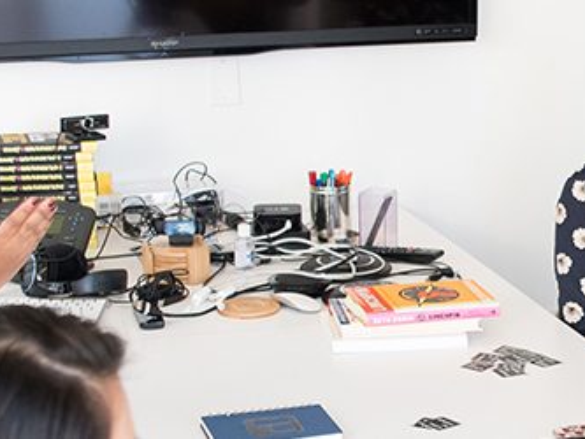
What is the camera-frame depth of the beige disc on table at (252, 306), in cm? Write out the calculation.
Edge pixels: (217, 309), (280, 309)
Physical span parallel to the image plane ≈ 10.6 cm
Span in the image = 280 - 217 = 63 px
Focal length ≈ 1080 px
Distance from the camera = focal length × physical span / span in the image = 1080 × 10.6 / 63 = 181.7 cm
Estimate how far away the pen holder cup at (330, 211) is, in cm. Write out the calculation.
Edge pixels: (330, 186), (330, 244)
Physical span parallel to the image plane ≈ 13.2 cm
Span in the image = 244 - 186 = 58 px
Distance from the camera = focal length × physical span / span in the image = 1080 × 13.2 / 58 = 245.8 cm
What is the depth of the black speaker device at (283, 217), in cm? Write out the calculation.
Edge pixels: (252, 222), (304, 221)
Physical span parallel to the image plane ≈ 12.1 cm
Span in the image = √((304 - 252)² + (222 - 221)²) = 52 px
Distance from the camera = focal length × physical span / span in the image = 1080 × 12.1 / 52 = 251.3 cm
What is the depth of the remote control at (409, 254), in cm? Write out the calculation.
Edge pixels: (364, 248), (445, 253)
Physical span parallel to the image plane ≈ 16.7 cm
Span in the image = √((445 - 364)² + (253 - 248)²) = 81 px
Distance from the camera = focal length × physical span / span in the image = 1080 × 16.7 / 81 = 222.7 cm
